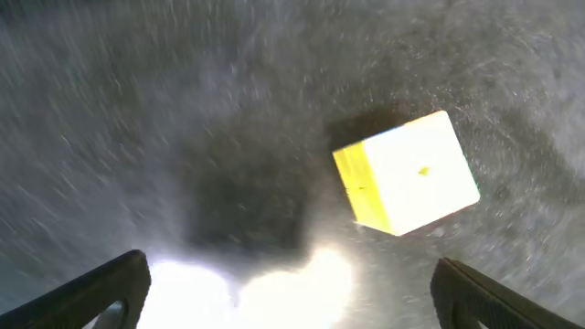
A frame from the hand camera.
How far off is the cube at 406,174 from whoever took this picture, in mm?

153 mm

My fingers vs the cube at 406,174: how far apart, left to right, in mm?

right 58 mm

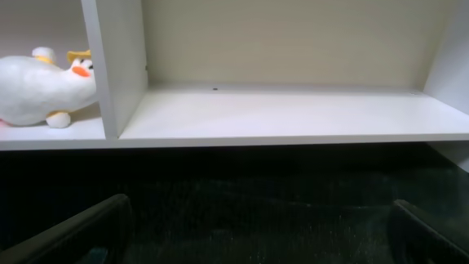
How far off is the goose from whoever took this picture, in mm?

279 mm

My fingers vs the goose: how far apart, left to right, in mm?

left 234 mm

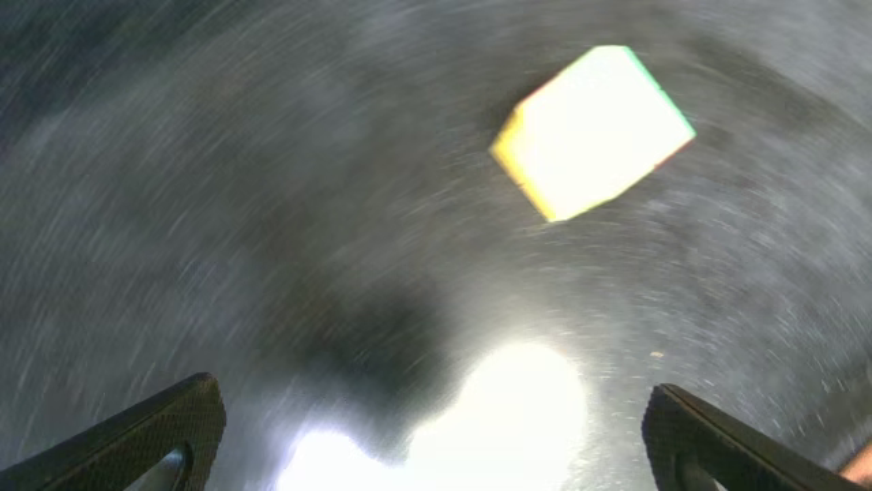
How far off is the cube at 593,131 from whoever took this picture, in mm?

192 mm

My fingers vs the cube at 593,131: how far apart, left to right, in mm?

right 66 mm

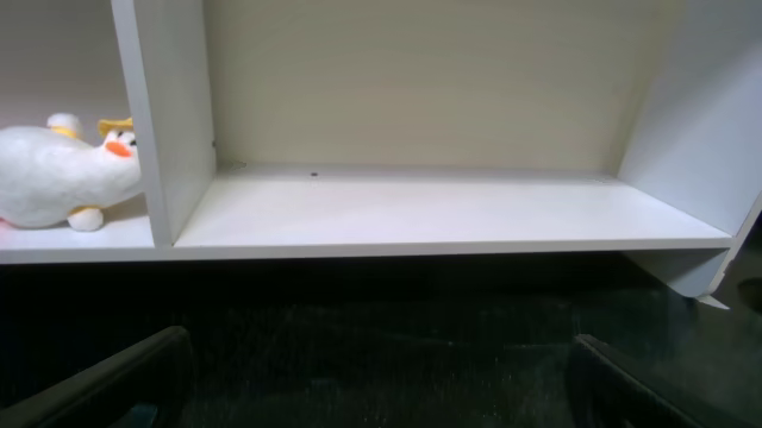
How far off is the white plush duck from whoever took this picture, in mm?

279 mm

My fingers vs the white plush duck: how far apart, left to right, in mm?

left 234 mm

